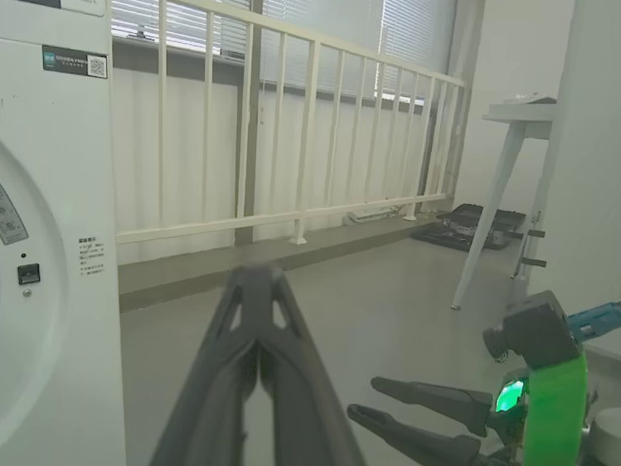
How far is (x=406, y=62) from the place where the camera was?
2.00m

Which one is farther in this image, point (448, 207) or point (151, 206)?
point (448, 207)

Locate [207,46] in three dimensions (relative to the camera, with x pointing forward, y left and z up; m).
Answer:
(1.234, 0.323, 0.590)

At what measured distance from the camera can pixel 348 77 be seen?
1.79 meters

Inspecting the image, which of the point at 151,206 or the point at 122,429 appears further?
the point at 151,206

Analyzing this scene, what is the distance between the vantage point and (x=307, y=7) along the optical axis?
5.362ft

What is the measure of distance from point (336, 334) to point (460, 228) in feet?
4.59

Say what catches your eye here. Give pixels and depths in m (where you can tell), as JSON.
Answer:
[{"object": "dark case", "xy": [469, 220]}, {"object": "white table", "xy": [518, 116], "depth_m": 1.267}, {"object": "white railing", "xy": [278, 120], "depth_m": 1.591}]

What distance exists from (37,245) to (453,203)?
2566 millimetres

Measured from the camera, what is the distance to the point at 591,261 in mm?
1157

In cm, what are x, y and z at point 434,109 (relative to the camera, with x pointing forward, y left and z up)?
(236.0, -69.5, 70.2)

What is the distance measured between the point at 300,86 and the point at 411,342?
1.03 meters

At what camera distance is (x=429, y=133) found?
2.40 metres

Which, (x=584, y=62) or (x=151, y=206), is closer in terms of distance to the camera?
(x=584, y=62)

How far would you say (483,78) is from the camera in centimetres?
246.4

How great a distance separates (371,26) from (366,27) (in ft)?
0.12

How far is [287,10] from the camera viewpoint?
1.57 metres

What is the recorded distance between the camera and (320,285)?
5.403 feet
